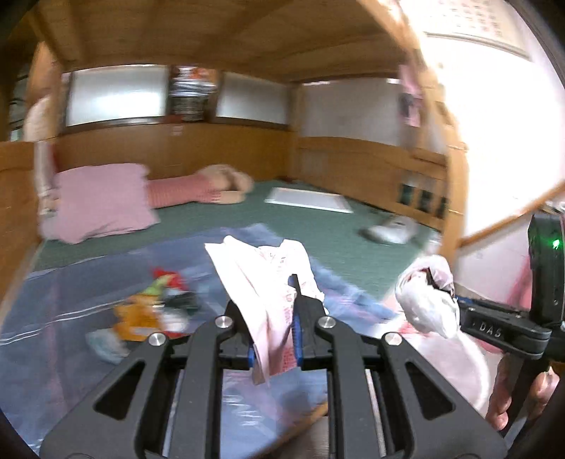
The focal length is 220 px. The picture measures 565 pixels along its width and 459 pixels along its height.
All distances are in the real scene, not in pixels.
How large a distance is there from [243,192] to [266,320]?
1256 mm

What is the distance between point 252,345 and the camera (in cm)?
7.3

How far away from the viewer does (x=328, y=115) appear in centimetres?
160.3

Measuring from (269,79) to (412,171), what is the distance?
1.29 meters

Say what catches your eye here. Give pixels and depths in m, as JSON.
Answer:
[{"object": "pink pillow", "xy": [102, 205], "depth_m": 0.700}, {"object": "crumpled pink-and-white plastic bag", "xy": [261, 279], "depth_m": 0.097}, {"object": "plush toy", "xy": [226, 184], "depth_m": 1.235}, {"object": "wooden post", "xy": [456, 198], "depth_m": 0.619}, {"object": "green mattress", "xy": [318, 222], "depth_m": 1.036}, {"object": "flat white board", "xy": [307, 200], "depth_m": 1.376}]

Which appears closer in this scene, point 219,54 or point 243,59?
point 219,54

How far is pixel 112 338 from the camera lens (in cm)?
28.0

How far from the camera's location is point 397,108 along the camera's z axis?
1147 millimetres

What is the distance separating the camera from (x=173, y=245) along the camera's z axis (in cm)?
69.8

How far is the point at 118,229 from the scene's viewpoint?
710 mm

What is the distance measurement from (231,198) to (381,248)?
82.2cm

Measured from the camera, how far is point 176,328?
35.9 cm

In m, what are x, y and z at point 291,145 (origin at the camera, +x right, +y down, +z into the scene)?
(0.155, -0.746, 1.891)

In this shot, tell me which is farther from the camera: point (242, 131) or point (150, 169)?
point (242, 131)

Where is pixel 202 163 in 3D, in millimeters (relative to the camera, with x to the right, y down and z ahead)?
(-512, -457, 1459)

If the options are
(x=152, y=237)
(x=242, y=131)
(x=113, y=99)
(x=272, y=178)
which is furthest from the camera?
(x=272, y=178)

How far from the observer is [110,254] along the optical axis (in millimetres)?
588

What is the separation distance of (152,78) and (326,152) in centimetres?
143.5
